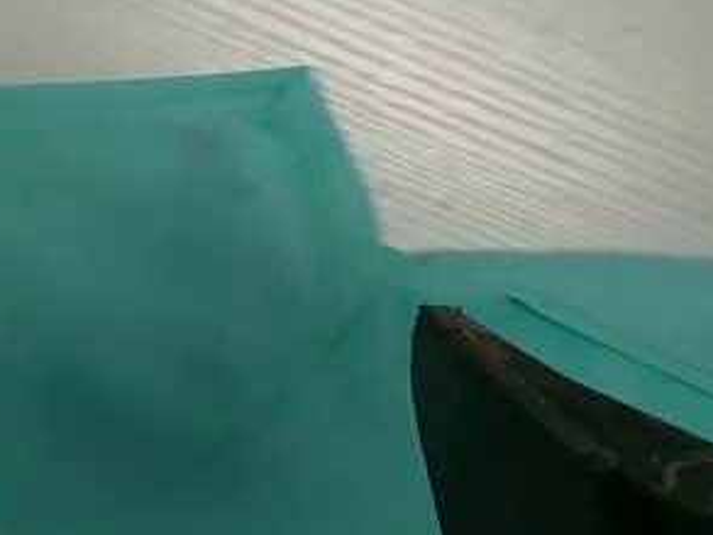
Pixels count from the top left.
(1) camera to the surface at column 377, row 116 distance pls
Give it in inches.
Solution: 10.4 in
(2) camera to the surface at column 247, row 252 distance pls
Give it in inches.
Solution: 10.5 in
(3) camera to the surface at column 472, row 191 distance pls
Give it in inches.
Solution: 10.6 in
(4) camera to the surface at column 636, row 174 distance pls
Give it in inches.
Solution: 10.7 in
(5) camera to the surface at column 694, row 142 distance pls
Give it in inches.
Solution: 10.7 in
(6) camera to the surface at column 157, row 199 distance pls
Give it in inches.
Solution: 10.3 in
